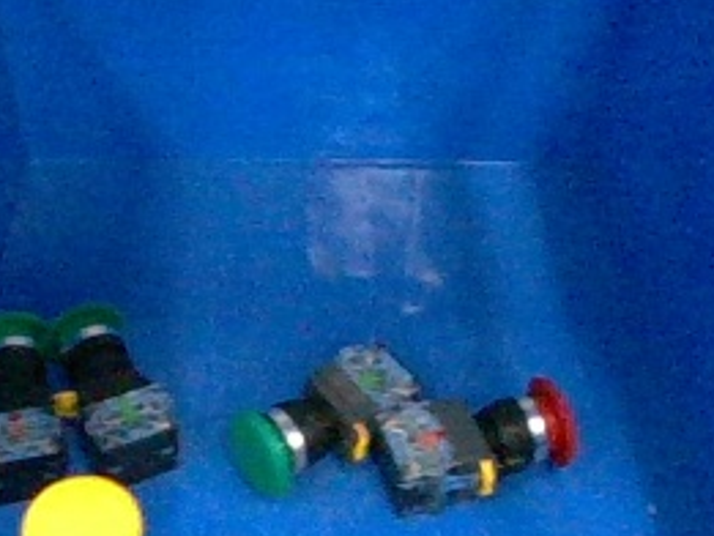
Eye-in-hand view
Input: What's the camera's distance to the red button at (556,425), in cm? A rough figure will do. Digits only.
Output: 47
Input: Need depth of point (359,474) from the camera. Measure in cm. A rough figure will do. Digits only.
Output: 47
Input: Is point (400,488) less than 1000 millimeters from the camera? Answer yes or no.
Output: Yes.
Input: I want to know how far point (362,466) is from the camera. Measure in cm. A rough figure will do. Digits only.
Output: 47
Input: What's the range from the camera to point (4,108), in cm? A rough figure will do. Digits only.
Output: 58
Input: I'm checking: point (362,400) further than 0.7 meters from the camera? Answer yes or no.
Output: No.
